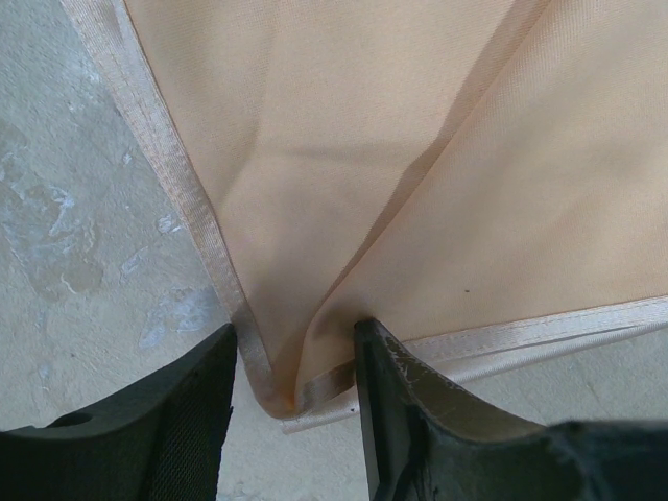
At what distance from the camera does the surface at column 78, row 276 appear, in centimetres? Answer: The camera is 14.1 cm from the surface at column 78, row 276.
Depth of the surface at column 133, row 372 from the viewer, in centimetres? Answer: Its depth is about 15.7 cm.
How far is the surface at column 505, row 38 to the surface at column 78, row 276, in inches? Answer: That's roughly 5.6 in.
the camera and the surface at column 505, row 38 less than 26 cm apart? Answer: Yes.
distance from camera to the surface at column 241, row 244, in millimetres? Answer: About 138 mm from the camera.
